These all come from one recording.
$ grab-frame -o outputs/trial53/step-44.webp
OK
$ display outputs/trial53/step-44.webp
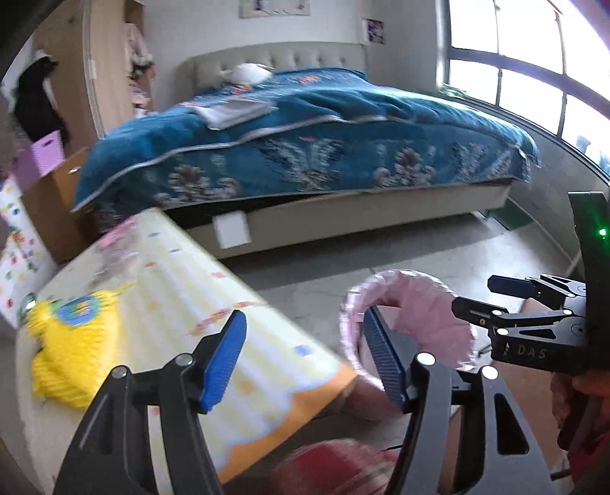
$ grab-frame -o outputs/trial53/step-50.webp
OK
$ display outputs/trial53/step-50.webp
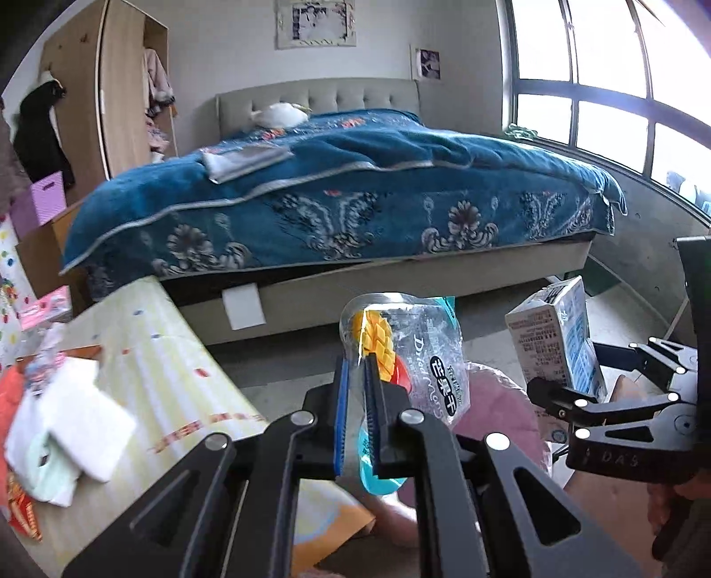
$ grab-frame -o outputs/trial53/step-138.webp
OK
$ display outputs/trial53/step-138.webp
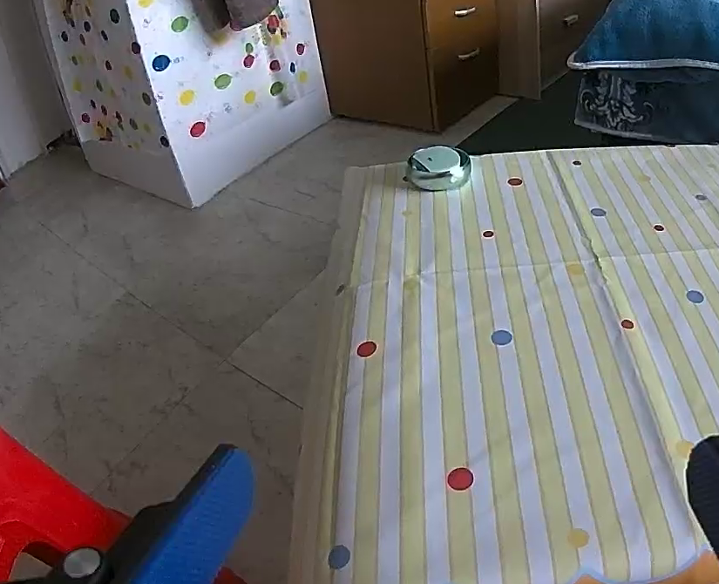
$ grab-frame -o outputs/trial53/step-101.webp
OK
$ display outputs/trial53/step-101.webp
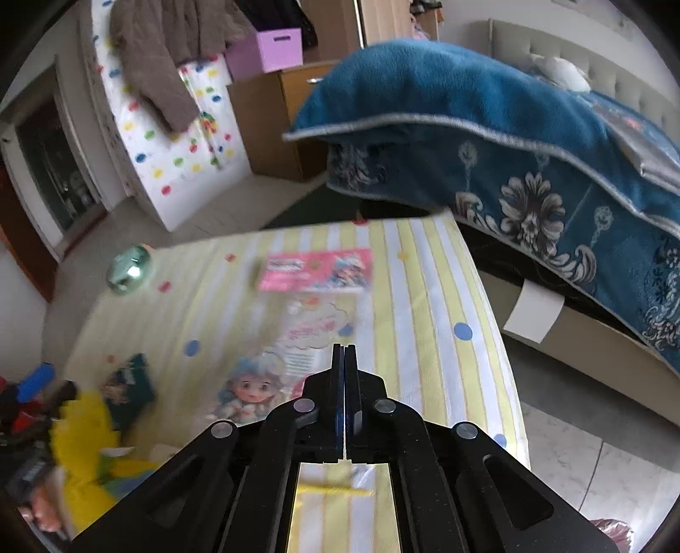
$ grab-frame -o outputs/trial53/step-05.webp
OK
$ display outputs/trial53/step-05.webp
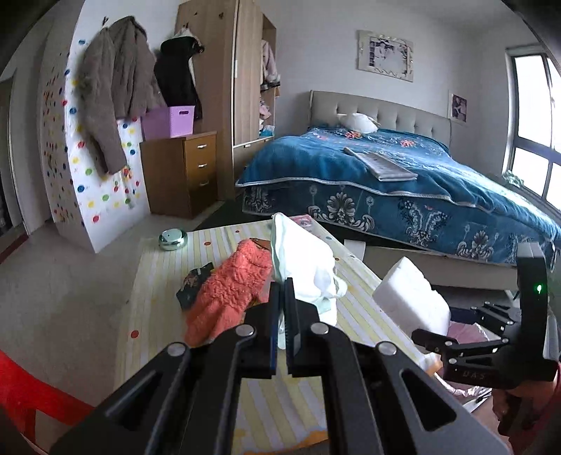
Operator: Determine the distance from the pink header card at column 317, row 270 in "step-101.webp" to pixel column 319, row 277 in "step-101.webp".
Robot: Around 0.8 cm, point to point.
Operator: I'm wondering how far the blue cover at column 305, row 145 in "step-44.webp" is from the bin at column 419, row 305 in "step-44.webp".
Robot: Somewhere around 43.6 cm.
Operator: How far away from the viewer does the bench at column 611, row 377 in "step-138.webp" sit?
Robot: 31.5 cm, roughly.
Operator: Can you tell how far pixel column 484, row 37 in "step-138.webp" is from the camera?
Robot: Roughly 151.2 cm.
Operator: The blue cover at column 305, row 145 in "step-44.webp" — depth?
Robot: Approximately 49.5 cm.
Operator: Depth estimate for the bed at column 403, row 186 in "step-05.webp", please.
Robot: I'd estimate 55.3 cm.
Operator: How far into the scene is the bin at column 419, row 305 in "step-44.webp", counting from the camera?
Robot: About 45.2 cm from the camera.
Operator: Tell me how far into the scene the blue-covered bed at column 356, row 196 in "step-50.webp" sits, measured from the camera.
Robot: The blue-covered bed at column 356, row 196 in "step-50.webp" sits about 48.1 cm away.
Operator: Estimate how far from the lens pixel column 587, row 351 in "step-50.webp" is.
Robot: Estimated at 13.8 cm.
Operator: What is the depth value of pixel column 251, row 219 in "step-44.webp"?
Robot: About 62.1 cm from the camera.
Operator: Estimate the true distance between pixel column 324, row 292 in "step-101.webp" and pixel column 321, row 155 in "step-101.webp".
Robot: Approximately 118.2 cm.
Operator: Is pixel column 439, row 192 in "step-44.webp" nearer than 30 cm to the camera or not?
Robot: No.
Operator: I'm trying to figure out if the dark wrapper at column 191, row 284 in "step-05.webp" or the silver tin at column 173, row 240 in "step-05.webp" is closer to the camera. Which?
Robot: The dark wrapper is the nearer one.
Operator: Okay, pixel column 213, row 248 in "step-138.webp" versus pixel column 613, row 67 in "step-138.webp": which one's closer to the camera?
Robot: Pixel column 613, row 67 in "step-138.webp" is closer to the camera.
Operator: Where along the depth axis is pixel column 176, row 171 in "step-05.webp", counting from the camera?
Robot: Somewhere near 126.2 cm.
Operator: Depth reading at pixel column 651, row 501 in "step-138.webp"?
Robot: Around 24.5 cm.
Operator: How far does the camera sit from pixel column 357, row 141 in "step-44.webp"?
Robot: It's 51.2 cm away.
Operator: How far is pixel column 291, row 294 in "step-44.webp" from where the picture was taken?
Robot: Pixel column 291, row 294 in "step-44.webp" sits about 74.7 cm away.
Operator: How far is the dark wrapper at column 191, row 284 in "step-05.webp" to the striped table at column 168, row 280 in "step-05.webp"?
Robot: About 7.3 cm, straight-line.
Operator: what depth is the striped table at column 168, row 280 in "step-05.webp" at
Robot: That's 33.8 cm.
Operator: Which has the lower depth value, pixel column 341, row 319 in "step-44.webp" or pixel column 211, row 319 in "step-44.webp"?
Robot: It looks like pixel column 211, row 319 in "step-44.webp" is nearer.
